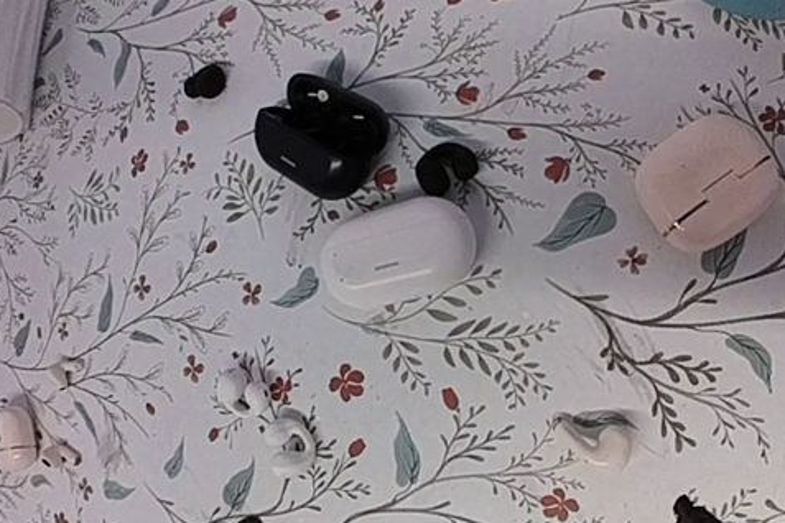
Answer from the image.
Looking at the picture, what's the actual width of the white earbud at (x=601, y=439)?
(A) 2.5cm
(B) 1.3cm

(A) 2.5cm

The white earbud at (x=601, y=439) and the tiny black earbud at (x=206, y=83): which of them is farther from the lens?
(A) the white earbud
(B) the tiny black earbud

(B) the tiny black earbud

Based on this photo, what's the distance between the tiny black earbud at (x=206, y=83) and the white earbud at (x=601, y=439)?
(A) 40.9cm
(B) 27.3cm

(B) 27.3cm

